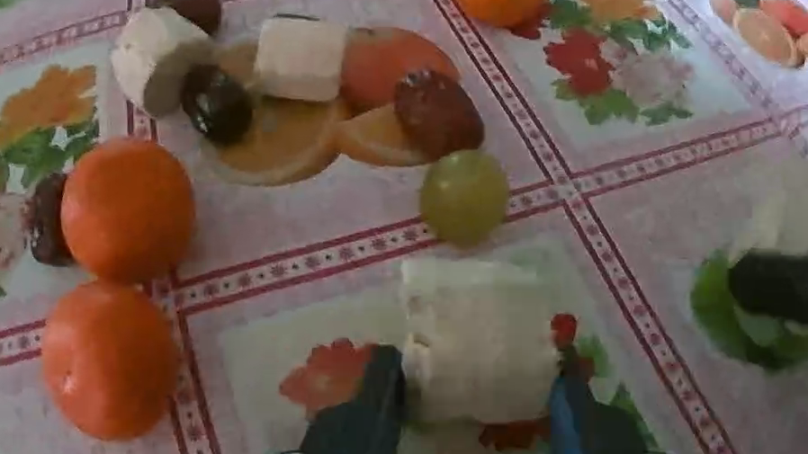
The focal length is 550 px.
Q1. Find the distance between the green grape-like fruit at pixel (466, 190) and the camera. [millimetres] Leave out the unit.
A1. 139

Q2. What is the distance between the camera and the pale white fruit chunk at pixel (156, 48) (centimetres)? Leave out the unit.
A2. 13

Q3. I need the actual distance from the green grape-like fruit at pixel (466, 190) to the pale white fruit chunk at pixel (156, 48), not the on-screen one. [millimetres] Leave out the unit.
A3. 98

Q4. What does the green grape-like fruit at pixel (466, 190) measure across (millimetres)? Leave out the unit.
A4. 22

